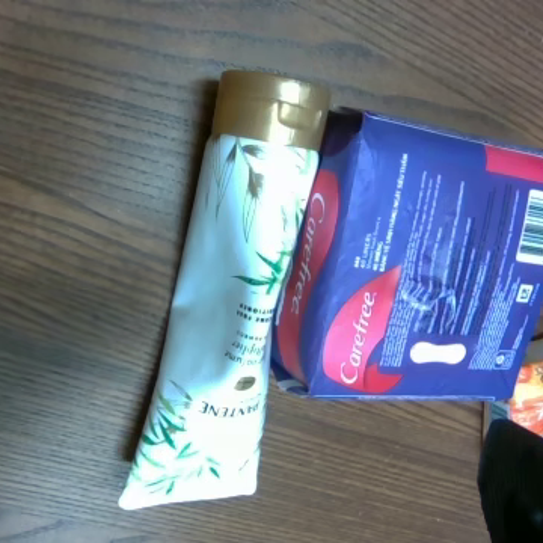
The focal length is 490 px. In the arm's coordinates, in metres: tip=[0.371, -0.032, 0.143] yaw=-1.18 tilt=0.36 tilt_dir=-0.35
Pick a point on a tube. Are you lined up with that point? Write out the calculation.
Tube: at (199, 447)
Where the gripper would land: (137, 285)
Error right in the picture ≈ 0.025 m
Error up in the picture ≈ -0.072 m
Picture right, in the arm's axes = (cos(yaw), sin(yaw)) = (cos(-1.18), sin(-1.18)) = (0.381, -0.925)
Picture up, in the arm's axes = (-sin(yaw), cos(yaw)) = (0.925, 0.381)
Move = error right × picture right + error up × picture up = 0.025 × (0.381, -0.925) + (-0.072) × (0.925, 0.381) = (-0.057, -0.051) m
Target = tip + move = (0.371, -0.032) + (-0.057, -0.051) = (0.314, -0.083) m
Distance to move = √((-0.057)² + (-0.051)²) = 0.076 m
Lined up (within 0.02 m)? 0.076 ≥ 0.02, so no
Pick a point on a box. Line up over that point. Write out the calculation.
Box: at (406, 314)
Where the gripper would land: (137, 285)
Error right in the picture ≈ 0.109 m
Error up in the picture ≈ -0.006 m
Picture right, in the arm's axes = (cos(yaw), sin(yaw)) = (cos(-1.18), sin(-1.18)) = (0.381, -0.925)
Picture up, in the arm's axes = (-sin(yaw), cos(yaw)) = (0.925, 0.381)
Move = error right × picture right + error up × picture up = 0.109 × (0.381, -0.925) + (-0.006) × (0.925, 0.381) = (0.036, -0.103) m
Target = tip + move = (0.371, -0.032) + (0.036, -0.103) = (0.407, -0.135) m
Distance to move = √(0.036² + (-0.103)²) = 0.109 m
Lined up before moving (within 0.02 m)? 0.109 ≥ 0.02, so no
